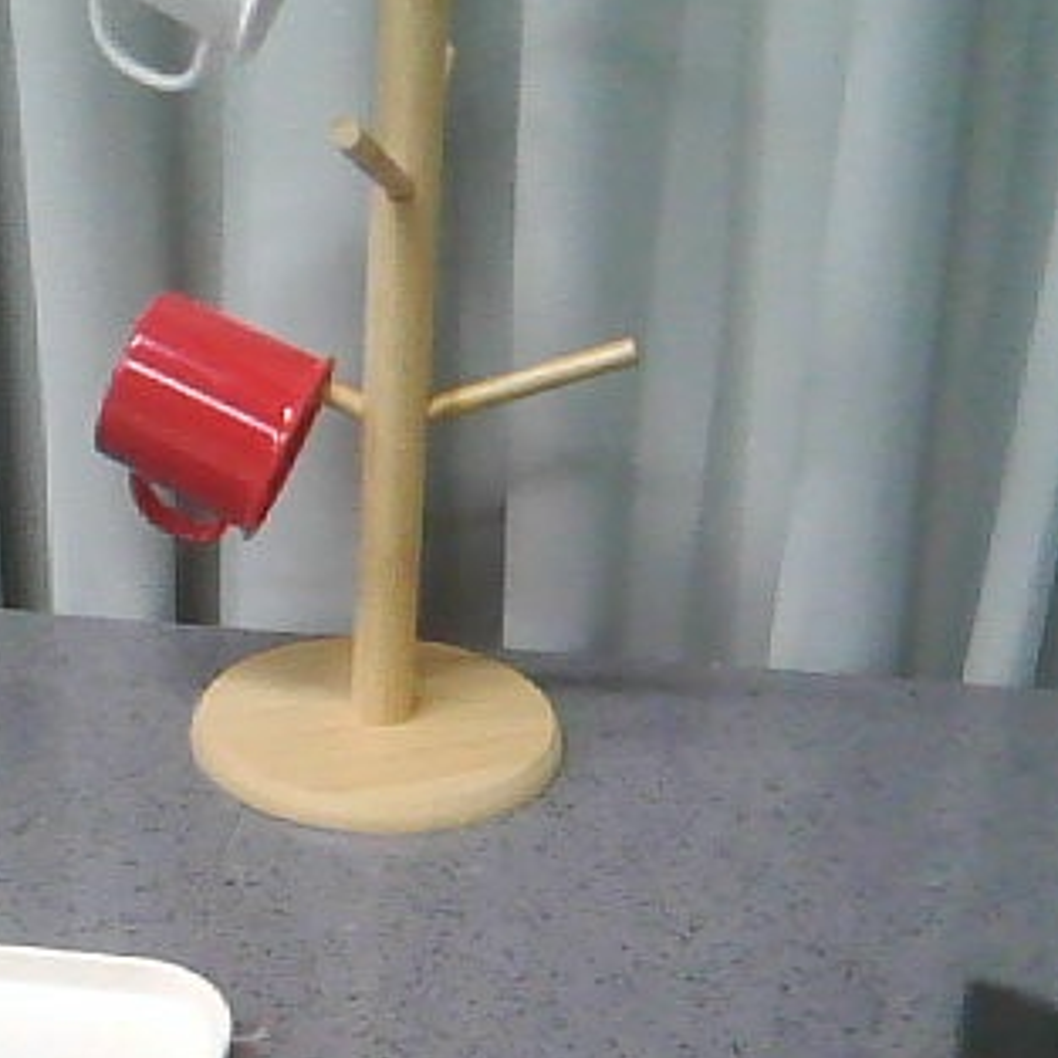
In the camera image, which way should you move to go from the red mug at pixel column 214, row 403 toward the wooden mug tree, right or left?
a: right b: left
a

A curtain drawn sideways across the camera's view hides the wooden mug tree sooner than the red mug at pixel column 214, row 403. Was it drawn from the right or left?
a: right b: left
a

